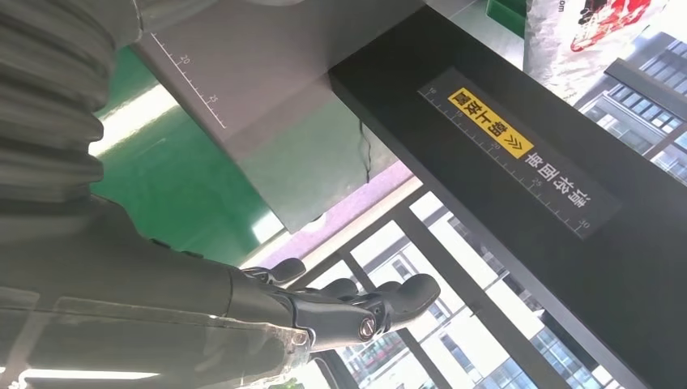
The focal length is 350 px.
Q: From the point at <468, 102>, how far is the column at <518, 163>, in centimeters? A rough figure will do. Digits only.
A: 8
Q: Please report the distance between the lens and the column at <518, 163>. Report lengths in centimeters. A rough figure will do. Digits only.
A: 31
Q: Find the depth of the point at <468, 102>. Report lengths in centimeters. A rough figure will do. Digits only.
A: 34
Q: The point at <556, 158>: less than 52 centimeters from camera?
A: Yes.
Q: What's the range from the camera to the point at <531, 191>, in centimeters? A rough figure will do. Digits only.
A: 30
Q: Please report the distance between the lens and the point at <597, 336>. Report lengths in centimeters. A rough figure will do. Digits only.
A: 25
